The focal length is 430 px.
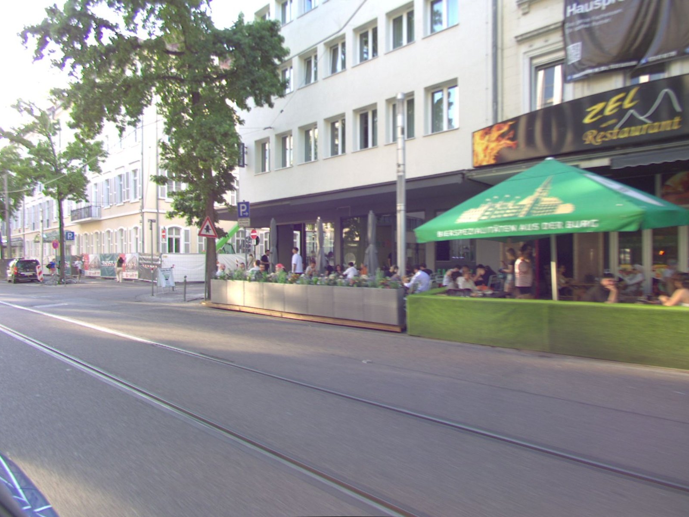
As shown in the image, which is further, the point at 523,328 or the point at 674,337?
the point at 523,328

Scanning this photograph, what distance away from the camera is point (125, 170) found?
1274 inches

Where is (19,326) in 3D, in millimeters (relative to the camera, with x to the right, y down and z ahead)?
(-7956, 1613, 10602)

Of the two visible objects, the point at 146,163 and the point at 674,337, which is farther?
the point at 146,163

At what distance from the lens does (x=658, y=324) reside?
6.04 m

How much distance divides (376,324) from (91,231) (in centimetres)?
3610

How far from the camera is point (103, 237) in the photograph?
35322mm

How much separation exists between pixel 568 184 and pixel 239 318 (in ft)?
29.4

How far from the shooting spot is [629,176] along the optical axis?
10853mm

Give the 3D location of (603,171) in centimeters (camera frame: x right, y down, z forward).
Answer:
(607, -197, 999)

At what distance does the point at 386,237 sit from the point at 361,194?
6.49m

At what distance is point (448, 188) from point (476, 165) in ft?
5.47

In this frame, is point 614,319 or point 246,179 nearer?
point 614,319

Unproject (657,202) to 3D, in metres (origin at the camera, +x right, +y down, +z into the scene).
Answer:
(5.27, -0.92, 7.19)

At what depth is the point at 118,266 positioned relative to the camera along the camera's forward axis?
29026 millimetres

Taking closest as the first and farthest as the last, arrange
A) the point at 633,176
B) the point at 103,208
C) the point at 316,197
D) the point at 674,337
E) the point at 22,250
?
1. the point at 674,337
2. the point at 633,176
3. the point at 316,197
4. the point at 103,208
5. the point at 22,250

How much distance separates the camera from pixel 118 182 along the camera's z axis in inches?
1321

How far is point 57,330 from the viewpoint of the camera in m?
9.75

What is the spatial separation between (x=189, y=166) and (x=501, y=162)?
38.8 ft

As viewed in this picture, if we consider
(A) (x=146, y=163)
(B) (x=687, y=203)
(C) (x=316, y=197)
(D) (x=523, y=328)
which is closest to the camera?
(D) (x=523, y=328)

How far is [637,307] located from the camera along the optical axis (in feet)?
20.4

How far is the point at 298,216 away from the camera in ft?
63.6

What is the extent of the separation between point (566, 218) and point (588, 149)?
384 centimetres
